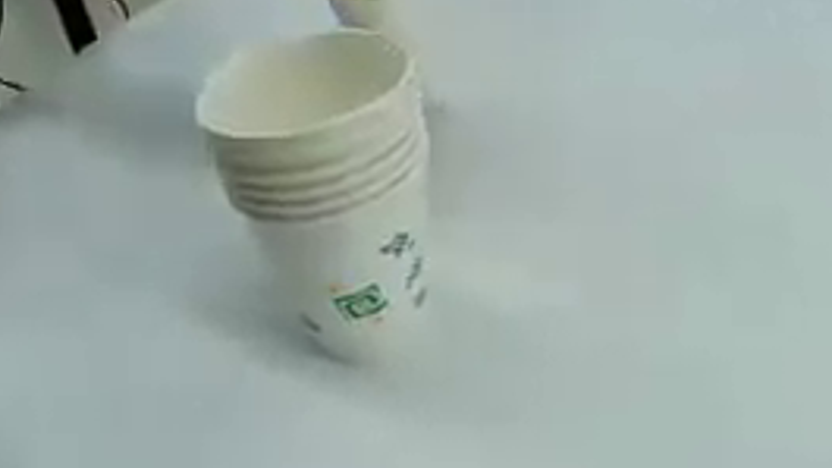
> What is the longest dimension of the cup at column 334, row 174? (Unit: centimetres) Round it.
13 cm
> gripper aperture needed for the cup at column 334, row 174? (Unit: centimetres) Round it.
6 cm
